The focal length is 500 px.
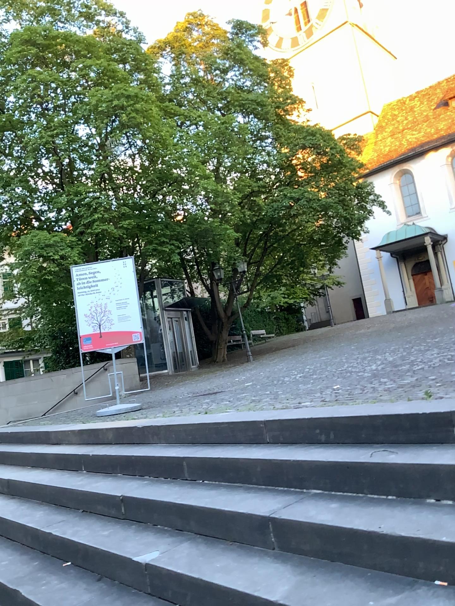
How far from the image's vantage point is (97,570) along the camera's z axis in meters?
2.69

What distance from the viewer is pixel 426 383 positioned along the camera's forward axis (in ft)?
12.3

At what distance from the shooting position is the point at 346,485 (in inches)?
88.8

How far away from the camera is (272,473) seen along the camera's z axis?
260 centimetres

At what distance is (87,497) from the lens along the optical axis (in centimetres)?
345

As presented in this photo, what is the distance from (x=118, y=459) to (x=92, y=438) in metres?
0.66

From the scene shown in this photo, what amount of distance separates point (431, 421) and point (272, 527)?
2.86 ft

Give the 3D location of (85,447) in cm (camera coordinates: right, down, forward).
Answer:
(-120, 129, 428)

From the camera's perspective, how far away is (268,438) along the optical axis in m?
3.01

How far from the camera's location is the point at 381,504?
202 centimetres

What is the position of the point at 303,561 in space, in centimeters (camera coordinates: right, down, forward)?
(30, 104, 197)

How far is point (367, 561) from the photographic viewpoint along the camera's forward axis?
1.83 meters

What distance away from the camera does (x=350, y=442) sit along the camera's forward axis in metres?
2.53

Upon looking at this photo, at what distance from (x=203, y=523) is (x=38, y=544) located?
52.7 inches

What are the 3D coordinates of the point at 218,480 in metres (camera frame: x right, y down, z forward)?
(-0.05, 1.05, 2.87)
